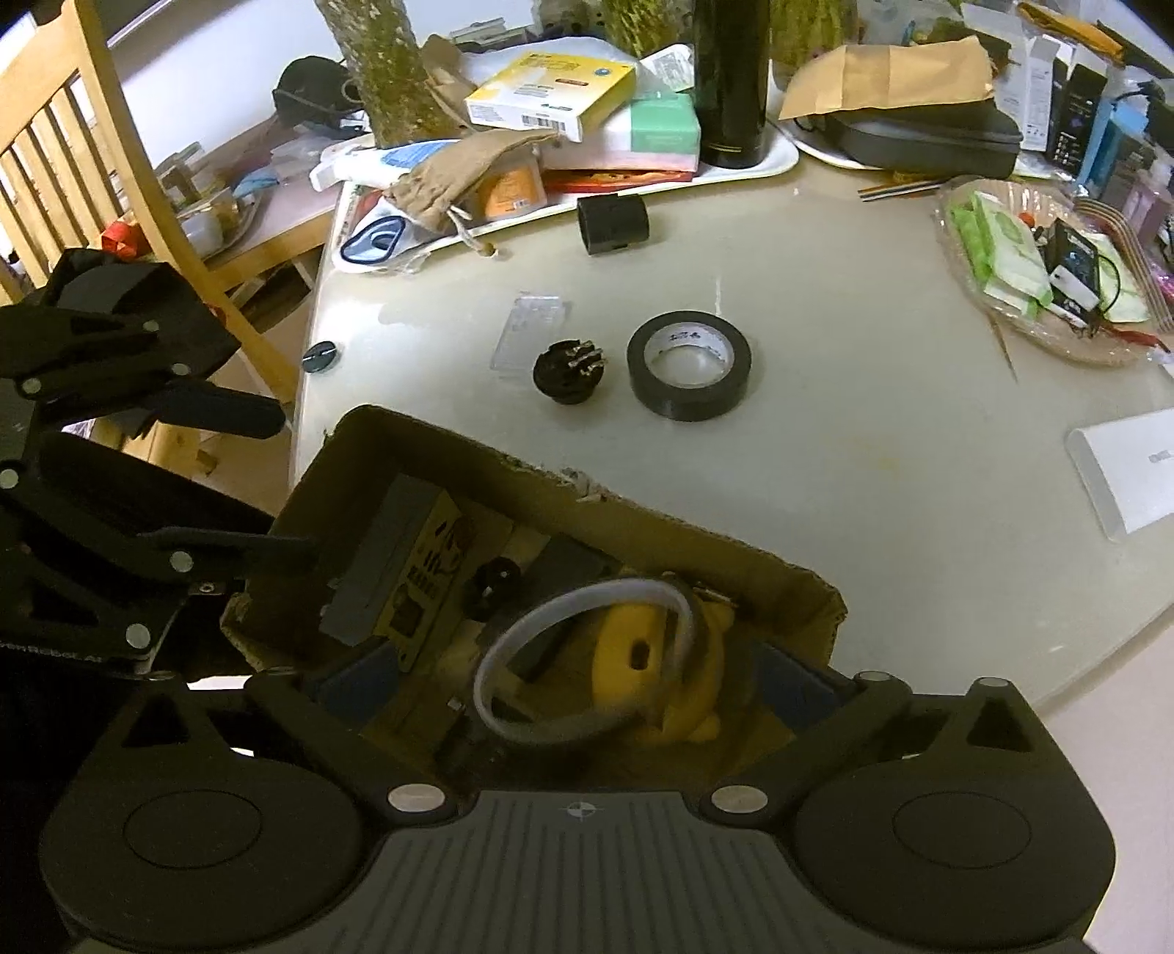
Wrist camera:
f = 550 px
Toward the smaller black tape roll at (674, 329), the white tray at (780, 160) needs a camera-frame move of 12.2 cm left, 20.3 cm down and 7.6 cm back.
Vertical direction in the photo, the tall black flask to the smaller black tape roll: down.
